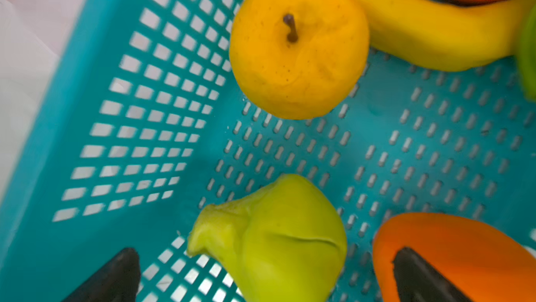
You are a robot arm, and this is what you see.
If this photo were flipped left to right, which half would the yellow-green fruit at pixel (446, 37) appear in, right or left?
Left
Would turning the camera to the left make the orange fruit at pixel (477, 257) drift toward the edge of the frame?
Yes
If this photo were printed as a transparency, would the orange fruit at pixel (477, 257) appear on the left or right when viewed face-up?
Right
